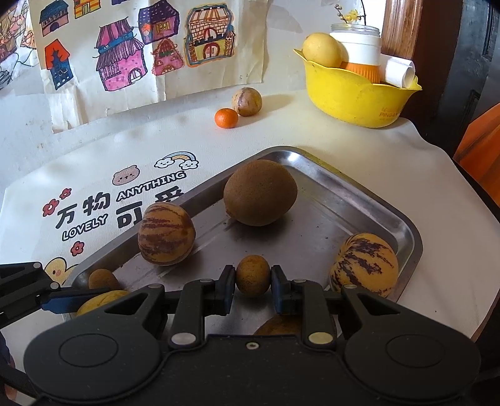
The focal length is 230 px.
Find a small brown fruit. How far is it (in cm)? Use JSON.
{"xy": [253, 279], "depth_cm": 12.9}
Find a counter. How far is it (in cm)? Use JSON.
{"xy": [359, 150], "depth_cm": 29.8}
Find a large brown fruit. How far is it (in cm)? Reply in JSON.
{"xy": [261, 197], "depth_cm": 19.2}
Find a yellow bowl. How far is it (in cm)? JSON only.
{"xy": [353, 97], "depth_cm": 27.7}
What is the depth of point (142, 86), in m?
0.296
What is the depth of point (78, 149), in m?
0.313
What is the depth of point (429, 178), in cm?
26.6
